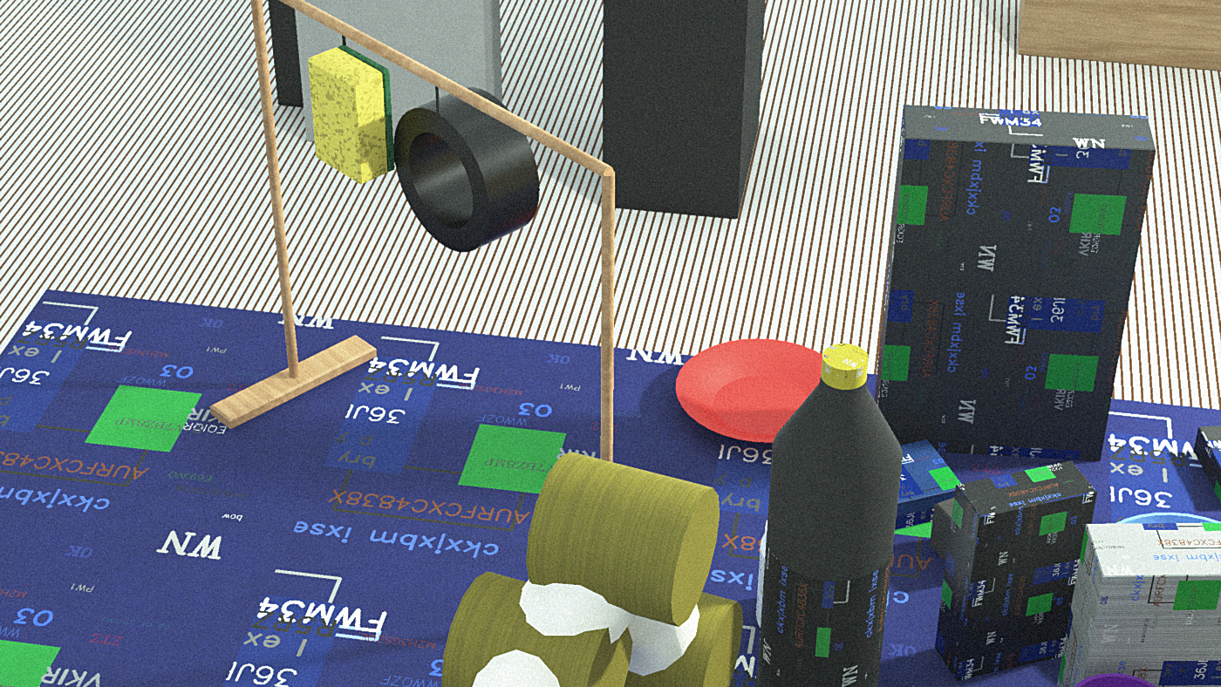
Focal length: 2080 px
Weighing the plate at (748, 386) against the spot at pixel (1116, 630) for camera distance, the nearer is the spot at pixel (1116, 630).
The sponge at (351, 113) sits 5 ft from the camera.
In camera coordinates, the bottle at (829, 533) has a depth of 5 ft.
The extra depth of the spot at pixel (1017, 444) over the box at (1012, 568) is 1 ft.
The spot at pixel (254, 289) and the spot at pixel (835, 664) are 6 ft apart.
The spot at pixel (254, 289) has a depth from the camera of 10 ft.
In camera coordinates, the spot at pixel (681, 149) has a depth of 11 ft.
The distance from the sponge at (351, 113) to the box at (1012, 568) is 2 ft.
